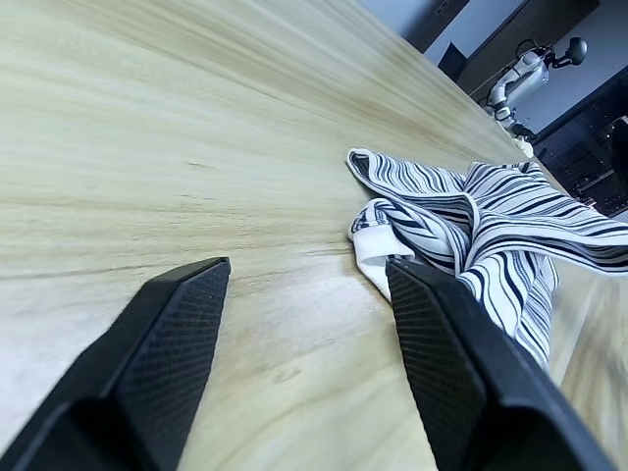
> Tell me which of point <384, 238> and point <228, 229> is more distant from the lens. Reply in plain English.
It would be point <384, 238>.
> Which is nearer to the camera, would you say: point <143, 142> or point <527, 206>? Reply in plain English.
Point <143, 142>.
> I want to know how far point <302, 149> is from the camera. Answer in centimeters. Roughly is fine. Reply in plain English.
About 21 centimetres.
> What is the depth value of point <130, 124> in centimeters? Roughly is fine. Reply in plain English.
Close to 13 centimetres.
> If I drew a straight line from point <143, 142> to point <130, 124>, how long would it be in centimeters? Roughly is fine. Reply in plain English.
About 1 centimetre.
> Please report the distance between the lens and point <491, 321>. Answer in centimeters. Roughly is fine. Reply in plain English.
About 6 centimetres.
